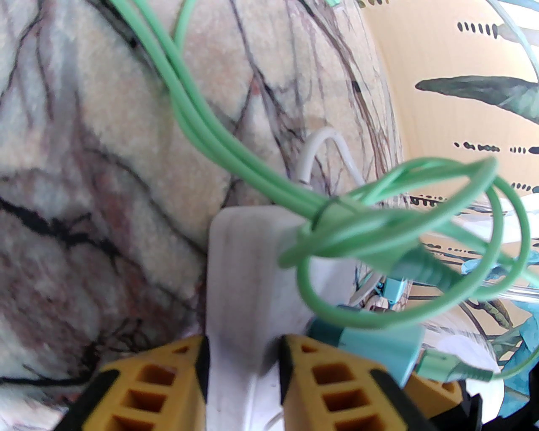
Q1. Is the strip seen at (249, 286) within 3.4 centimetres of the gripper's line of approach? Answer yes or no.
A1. Yes

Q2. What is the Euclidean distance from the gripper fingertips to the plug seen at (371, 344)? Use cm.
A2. 5.1

